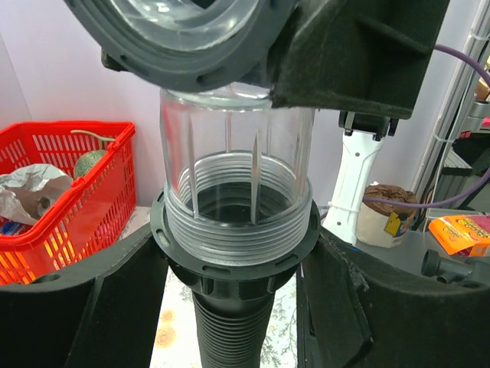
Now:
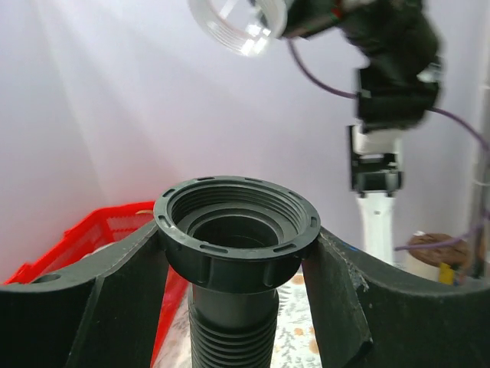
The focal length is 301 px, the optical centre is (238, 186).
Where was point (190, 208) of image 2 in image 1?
moved
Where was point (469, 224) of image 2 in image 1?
[421, 175]
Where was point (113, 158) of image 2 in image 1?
[42, 59]
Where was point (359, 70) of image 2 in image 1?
moved
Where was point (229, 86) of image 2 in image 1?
out of view
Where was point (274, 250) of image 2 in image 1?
on the gripper
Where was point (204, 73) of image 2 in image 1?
out of view
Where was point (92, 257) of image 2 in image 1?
on the gripper
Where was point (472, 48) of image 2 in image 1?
out of view
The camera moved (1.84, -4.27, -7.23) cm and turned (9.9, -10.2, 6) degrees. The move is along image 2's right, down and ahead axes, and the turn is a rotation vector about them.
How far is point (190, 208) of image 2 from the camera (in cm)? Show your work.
Same point in image 1: it moved, so can't triangulate
Depth by eye ≈ 14.0 cm
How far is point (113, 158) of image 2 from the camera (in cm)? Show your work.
Same point in image 1: (42, 59)
Lens distortion: small
With the camera's turn undone = (42, 59) rotated by (-9.9, 10.2, -6) degrees = (110, 140)
Shift in y = 140 - 158 = -18 px
Pixels from centre = 140 - 186 = -46 px
Depth = (focal length × move down - pixels from centre × move ahead) / shift = (301 × (-4.27) - (-46) × (-7.23)) / (-18) = (-1285.27 - 332.58) / (-18) = -1617.85 / (-18) = 89.9 cm
